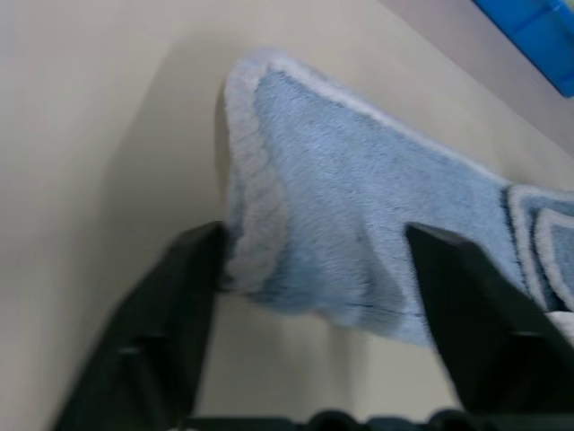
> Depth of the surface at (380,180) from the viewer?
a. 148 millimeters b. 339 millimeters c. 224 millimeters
a
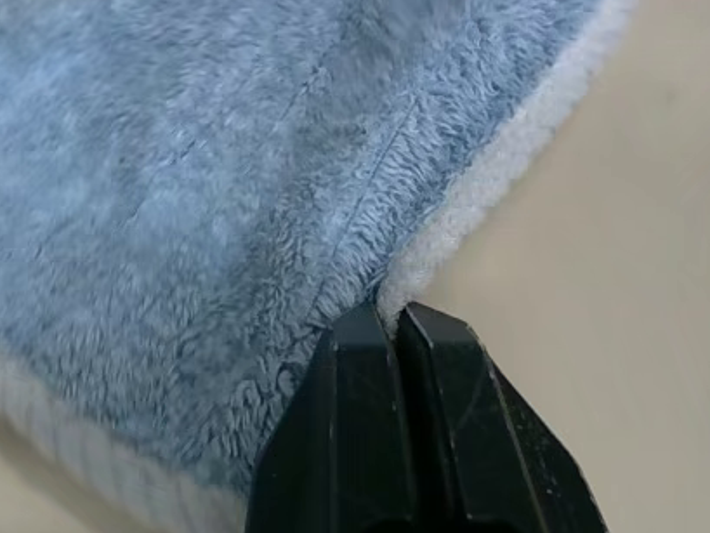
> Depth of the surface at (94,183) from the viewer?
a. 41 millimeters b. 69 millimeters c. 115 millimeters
c
